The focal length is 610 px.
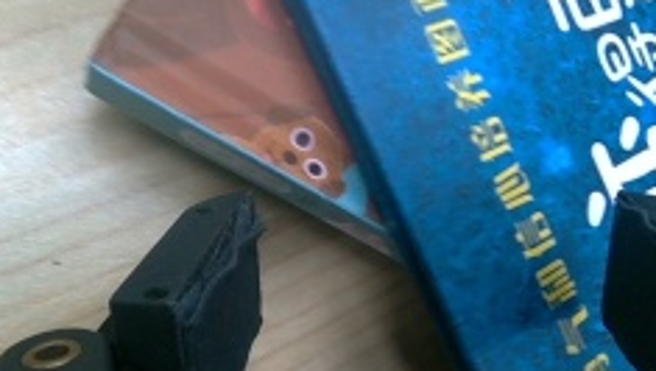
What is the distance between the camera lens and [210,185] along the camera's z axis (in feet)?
0.377

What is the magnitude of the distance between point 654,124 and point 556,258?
3.7cm

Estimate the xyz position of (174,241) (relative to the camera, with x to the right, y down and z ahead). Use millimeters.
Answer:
(-19, 7, 75)

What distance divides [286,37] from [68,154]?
42 mm

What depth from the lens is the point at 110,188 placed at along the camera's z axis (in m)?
0.109

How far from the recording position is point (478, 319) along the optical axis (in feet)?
0.289

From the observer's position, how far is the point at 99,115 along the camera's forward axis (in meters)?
0.111

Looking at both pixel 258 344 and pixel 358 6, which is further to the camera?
pixel 258 344

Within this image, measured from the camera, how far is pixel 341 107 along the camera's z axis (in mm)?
100

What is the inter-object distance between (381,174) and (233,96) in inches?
1.05

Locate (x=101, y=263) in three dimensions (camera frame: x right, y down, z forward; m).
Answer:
(-0.038, 0.014, 0.105)

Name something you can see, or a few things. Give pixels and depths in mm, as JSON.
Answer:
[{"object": "blue cover", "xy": [562, 71], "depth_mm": 101}, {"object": "brown-covered book", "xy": [213, 59], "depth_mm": 98}]

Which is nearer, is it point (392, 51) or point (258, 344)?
point (392, 51)

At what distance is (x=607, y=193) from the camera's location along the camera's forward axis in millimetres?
100

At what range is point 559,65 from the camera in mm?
101

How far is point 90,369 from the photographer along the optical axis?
0.061 meters

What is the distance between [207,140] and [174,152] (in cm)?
1.9
